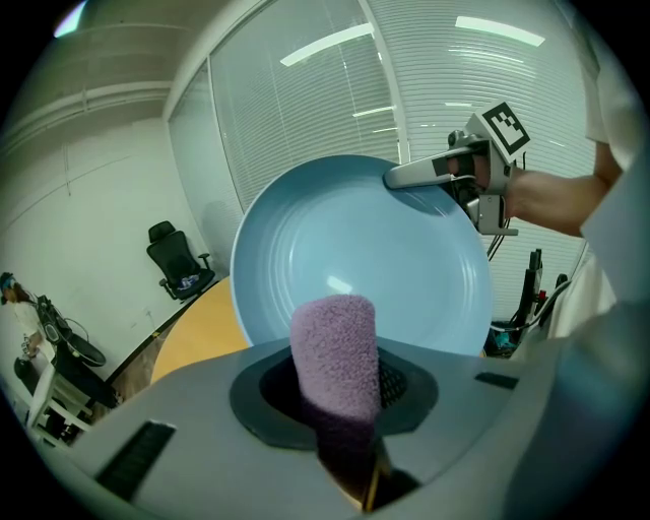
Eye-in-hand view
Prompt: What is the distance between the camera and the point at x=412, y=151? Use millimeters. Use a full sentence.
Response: Along the camera's viewing axis, the point at x=412, y=151 is 506 mm out.

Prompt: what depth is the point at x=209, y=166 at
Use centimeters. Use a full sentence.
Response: The depth of the point at x=209, y=166 is 98.6 cm.

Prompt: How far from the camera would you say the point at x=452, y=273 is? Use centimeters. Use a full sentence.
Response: The distance from the camera to the point at x=452, y=273 is 15.7 cm.

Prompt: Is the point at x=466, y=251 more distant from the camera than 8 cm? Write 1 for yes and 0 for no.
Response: 1

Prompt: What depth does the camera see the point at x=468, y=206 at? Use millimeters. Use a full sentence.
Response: From the viewpoint of this photo, the point at x=468, y=206 is 148 mm away.

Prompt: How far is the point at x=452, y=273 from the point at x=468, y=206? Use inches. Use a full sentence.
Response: The point at x=452, y=273 and the point at x=468, y=206 sit about 3.5 in from each other.

